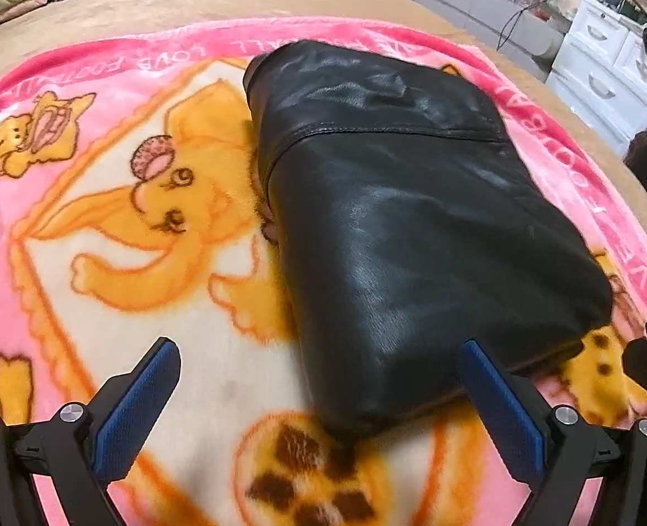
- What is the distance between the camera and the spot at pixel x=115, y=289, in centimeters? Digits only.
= 21.5
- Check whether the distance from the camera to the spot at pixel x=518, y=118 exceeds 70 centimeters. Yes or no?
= no
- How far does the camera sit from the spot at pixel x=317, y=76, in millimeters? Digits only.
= 230
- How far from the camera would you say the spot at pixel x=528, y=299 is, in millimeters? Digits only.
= 154
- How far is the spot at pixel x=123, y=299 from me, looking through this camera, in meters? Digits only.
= 0.212
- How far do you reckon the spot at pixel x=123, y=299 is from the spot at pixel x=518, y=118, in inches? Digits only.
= 21.5
